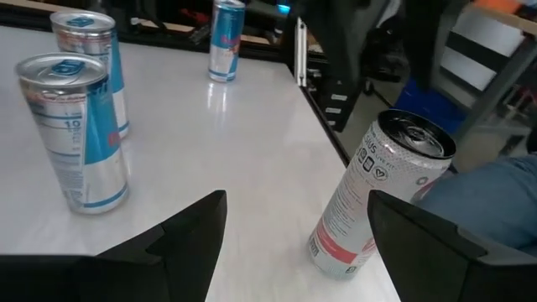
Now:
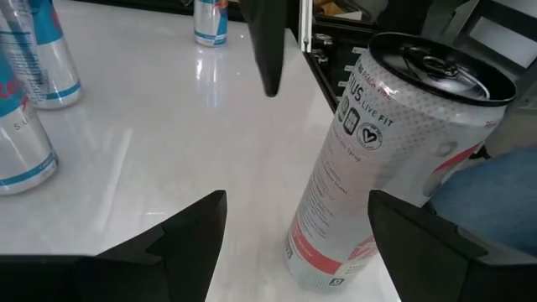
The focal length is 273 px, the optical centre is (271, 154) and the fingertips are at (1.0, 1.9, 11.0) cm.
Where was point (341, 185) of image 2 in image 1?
[360, 201]
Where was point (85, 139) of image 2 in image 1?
[140, 169]
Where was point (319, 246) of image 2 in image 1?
[341, 242]
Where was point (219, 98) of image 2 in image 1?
[233, 125]
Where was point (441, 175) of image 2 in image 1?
[420, 195]
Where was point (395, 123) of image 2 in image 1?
[395, 167]
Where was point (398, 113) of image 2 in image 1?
[397, 162]
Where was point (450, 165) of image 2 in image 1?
[424, 189]
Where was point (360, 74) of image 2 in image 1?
[374, 137]
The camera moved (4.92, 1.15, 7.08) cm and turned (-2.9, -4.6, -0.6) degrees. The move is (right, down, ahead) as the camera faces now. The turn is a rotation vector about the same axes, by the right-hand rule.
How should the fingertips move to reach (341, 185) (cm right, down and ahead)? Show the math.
Match in image 1: (360, 201)
Lens distortion: small
Without the rotation = (360, 201) rotated by (2.9, 4.6, 0.6) degrees = (384, 189)
Disparity in x = 384 - 341 = 43 px
Pixels from centre = 384 - 271 = 113 px
Depth = (focal length · move right - pixels from centre · move ahead) / disparity = (273 · 4.92 - 113 · 7.08) / 43 = (1343.16 - 800.04) / 43 = 543.12 / 43 = 12.6 cm
Right of the camera = (x - centre x) · depth / focal length = (341 - 271) · 12.6 / 273 = 3.2 cm
Down from the camera = (y - centre y) · depth / focal length = (185 - 154) · 12.6 / 273 = 1.4 cm
From the fingertips = (right, down, depth) - fingertips = (3.2, 1.4, 12.6) - (1.0, 1.9, 11.0) = (2.2, -0.5, 1.6) cm
Would closing now pinch that exact spot? no
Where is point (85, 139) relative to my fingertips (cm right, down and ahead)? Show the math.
Match in image 1: (140, 169)
Lens distortion: small
Without the rotation = (140, 169) rotated by (2.9, 4.6, 0.6) degrees = (166, 154)
Disparity in x = 166 - 85 = 81 px
Pixels from centre = 166 - 271 = -105 px
Depth = (focal length · move right - pixels from centre · move ahead) / disparity = (273 · 4.92 - (-105) · 7.08) / 81 = (1343.16 - (-743.4)) / 81 = 2086.56 / 81 = 25.8 cm
Right of the camera ≈ -17.8 cm
Down from the camera ≈ -1.4 cm
From the fingertips = (right, down, depth) - fingertips = (-17.8, -1.4, 25.8) - (1.0, 1.9, 11.0) = (-18.8, -3.3, 14.8) cm
Would closing now pinch that exact spot? no
